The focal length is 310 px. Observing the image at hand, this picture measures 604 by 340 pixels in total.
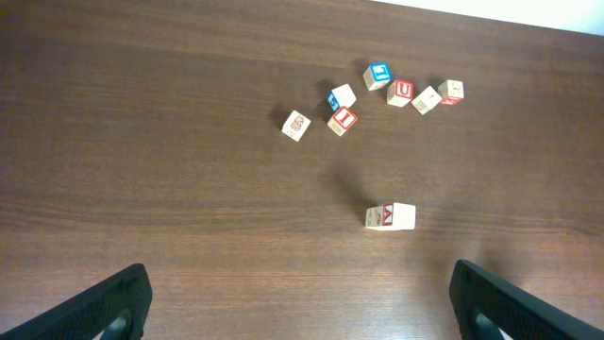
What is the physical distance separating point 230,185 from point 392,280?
0.28m

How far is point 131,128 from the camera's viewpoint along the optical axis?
17.27 inches

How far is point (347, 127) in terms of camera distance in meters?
0.47

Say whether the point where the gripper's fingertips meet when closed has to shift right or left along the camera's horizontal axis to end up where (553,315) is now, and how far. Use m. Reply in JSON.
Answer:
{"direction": "right", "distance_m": 0.054}

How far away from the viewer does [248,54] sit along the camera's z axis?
49.8cm

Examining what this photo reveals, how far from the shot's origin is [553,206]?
545mm

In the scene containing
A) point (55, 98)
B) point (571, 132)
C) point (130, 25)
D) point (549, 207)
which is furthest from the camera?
point (571, 132)

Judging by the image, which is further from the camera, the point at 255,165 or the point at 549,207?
the point at 549,207

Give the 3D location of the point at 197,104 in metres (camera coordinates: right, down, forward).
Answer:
(-0.159, -0.101, 0.464)

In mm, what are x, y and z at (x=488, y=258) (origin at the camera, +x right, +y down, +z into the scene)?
(305, 144, 500)

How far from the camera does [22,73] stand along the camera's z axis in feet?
1.40

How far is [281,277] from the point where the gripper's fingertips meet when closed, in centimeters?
35.9

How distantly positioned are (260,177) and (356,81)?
0.767 ft

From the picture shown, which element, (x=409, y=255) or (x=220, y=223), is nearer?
(x=220, y=223)

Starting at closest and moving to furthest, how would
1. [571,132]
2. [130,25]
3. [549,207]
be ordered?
[130,25] → [549,207] → [571,132]

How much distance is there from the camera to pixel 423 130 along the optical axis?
0.53 metres

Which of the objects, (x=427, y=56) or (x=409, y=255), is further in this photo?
(x=427, y=56)

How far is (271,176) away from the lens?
461 mm

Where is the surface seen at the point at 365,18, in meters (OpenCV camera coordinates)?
(0.115, -0.278, 0.556)

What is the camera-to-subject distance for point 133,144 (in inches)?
17.10

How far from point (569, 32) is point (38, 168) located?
3.276 feet

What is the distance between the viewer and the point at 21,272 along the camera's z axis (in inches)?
14.87

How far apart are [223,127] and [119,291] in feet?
1.32

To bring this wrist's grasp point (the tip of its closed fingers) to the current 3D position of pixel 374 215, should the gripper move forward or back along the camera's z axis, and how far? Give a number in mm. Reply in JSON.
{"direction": "forward", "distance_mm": 349}

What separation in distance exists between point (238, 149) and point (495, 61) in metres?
0.53

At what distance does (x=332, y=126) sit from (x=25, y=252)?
0.45 metres

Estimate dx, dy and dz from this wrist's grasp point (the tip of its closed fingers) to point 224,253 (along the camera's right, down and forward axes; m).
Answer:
(-0.108, 0.082, 0.331)
